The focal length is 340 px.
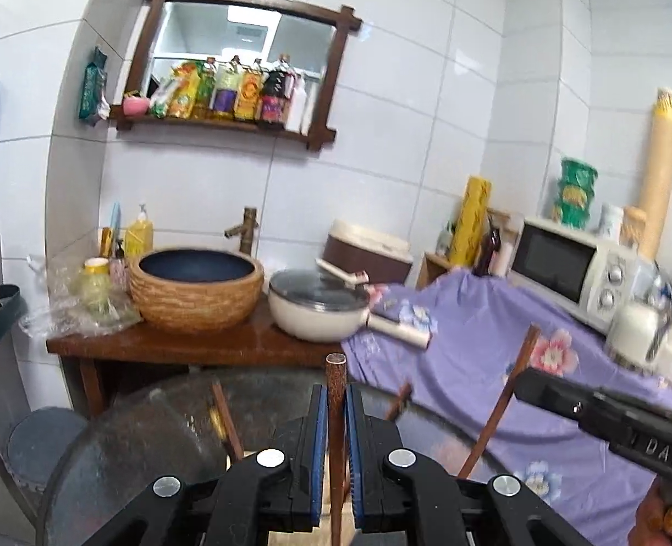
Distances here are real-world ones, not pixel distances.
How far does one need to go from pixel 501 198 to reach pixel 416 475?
1396mm

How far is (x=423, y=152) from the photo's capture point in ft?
4.166

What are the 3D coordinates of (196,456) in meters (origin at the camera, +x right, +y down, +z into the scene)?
(-0.223, 0.283, 0.440)

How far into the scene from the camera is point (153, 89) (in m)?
0.899

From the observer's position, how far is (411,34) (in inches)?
42.84

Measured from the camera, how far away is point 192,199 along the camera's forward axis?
1.057 meters

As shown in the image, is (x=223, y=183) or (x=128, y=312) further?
(x=223, y=183)

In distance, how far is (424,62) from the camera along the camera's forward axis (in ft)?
3.751

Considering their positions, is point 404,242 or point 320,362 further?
point 404,242

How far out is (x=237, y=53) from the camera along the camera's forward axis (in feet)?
3.124

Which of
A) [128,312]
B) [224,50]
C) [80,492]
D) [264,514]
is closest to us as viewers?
[264,514]

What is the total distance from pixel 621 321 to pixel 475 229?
2.268ft

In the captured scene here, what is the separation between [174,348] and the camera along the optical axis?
714 millimetres

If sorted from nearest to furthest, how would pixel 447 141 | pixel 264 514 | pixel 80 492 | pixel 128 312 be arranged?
1. pixel 264 514
2. pixel 80 492
3. pixel 128 312
4. pixel 447 141

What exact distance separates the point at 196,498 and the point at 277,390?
63.5 cm

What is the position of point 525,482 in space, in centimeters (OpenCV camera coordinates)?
(45.8, 48.7, 59.5)

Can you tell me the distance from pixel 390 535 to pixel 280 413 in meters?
0.312

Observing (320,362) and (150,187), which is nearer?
(320,362)

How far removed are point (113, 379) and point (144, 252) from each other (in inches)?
15.16

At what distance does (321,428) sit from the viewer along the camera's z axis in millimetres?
91

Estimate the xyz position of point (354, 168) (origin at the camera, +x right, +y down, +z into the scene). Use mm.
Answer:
(69, -388, 1209)

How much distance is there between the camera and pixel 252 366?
0.730 metres

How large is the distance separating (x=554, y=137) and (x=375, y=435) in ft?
4.405
